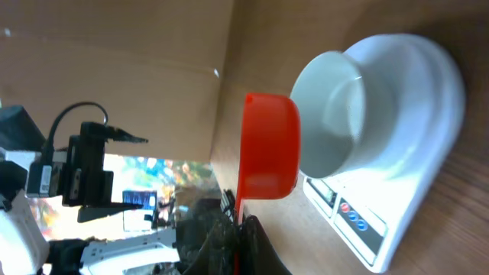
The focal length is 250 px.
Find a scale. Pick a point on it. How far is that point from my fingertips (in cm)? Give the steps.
Where the fingertips would meet: at (241, 228), depth ≈ 9.5 cm
Scale: at (365, 198), depth ≈ 25.3 cm
Forward = object depth − fingertip depth = 25.3 − 9.5 = 15.8 cm
Right of the fingertips ≈ 12.7 cm
Down from the fingertips ≈ 2.8 cm
Total distance = √(forward² + right² + down²) = √(15.8² + 12.7² + 2.8²) = 20.5 cm
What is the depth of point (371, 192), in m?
0.246
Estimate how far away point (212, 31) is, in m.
0.950
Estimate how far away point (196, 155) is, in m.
1.121
